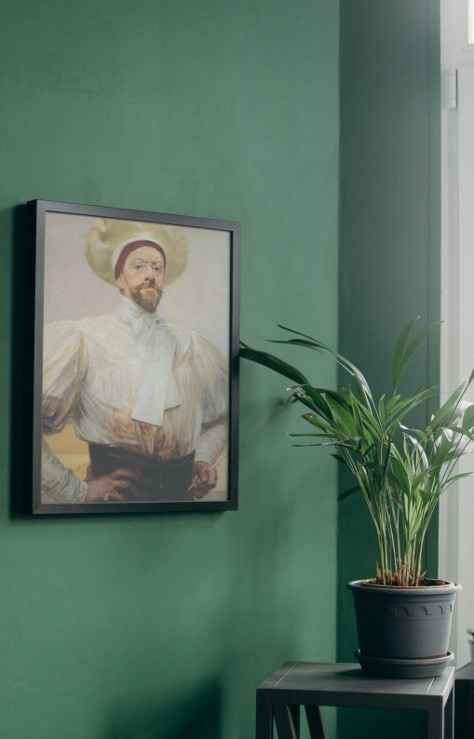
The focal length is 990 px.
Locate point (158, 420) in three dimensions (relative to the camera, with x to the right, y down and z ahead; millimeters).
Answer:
(-177, 115, 2223)

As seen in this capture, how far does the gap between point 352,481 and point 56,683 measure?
959 mm

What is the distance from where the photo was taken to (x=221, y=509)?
7.56 feet

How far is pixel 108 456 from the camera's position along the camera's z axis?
215 cm

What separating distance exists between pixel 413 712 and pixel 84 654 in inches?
38.1

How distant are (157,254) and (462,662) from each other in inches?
53.5

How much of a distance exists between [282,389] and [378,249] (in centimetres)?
50

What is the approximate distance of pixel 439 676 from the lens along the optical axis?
6.97 ft

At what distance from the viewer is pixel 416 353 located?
104 inches

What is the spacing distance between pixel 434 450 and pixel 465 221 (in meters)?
0.81

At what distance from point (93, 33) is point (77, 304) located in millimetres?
615

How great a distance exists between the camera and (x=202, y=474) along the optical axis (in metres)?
2.29

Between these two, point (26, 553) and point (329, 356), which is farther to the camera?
point (329, 356)

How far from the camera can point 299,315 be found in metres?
2.54

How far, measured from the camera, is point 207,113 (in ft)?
7.81

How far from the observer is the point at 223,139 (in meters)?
2.41

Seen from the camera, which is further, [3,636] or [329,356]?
[329,356]

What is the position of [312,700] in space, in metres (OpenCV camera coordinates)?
(0.15, 0.67, 1.99)

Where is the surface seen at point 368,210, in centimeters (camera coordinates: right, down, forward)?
(36, -43, 269)

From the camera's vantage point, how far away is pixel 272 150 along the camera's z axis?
8.19ft
